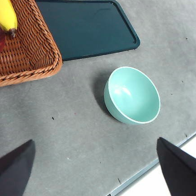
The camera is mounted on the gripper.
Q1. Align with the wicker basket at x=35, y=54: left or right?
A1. The answer is left.

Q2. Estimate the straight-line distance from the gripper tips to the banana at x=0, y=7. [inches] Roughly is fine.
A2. 13 in away.

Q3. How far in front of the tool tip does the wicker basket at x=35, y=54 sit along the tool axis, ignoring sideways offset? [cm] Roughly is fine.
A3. That'd be 26 cm.

